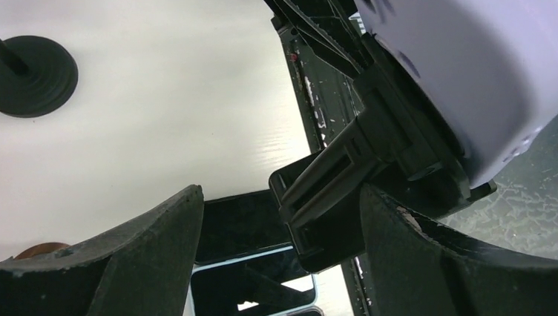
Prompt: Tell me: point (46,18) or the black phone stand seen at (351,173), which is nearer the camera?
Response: black phone stand seen at (351,173)

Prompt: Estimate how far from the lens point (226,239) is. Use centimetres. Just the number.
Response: 39.9

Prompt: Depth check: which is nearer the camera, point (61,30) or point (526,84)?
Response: point (526,84)

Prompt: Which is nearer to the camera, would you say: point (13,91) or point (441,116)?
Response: point (441,116)

